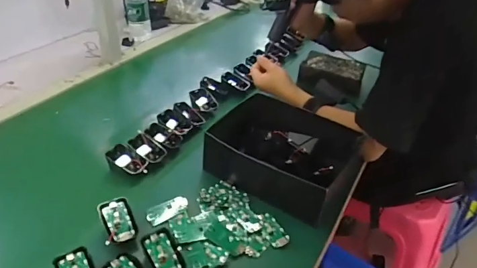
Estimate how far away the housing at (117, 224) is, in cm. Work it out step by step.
Edge pixels: (112, 199), (122, 242)
True size ≈ 6.5 cm
Size in the image = √((122 − 112)² + (242 − 199)²) = 44 px
Focal length ≈ 390 px
Depth = focal length × true size ÷ size in the image = 390 × 6.5 ÷ 44 = 57.6 cm
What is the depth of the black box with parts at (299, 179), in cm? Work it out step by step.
Edge pixels: (207, 129), (346, 199)
True size ≈ 27.8 cm
Size in the image = √((346 − 207)² + (199 − 129)²) = 156 px
Depth = focal length × true size ÷ size in the image = 390 × 27.8 ÷ 156 = 69.5 cm
